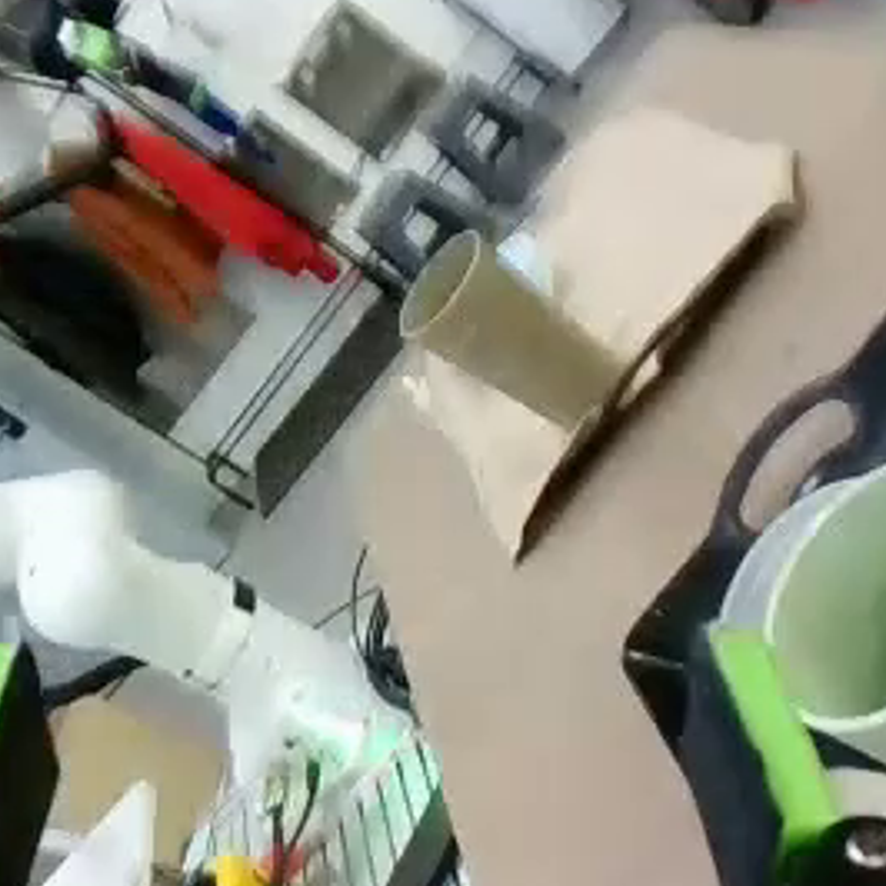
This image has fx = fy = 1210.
Q1. open gripper how much for the cup near (474, 311)? Round it. Tell me briefly.
A1. To grasp the cup near (474, 311), the gripper must open about 0.07 meters.

Q2. Find the depth of the cup near (474, 311). Round it. Tell me briefly.
A2. The depth of the cup near (474, 311) is 0.80 meters.

Q3. How long is the cup near (474, 311)? Round it. Tell me briefly.
A3. A ruler laid along the cup near (474, 311) would read about 0.16 meters.

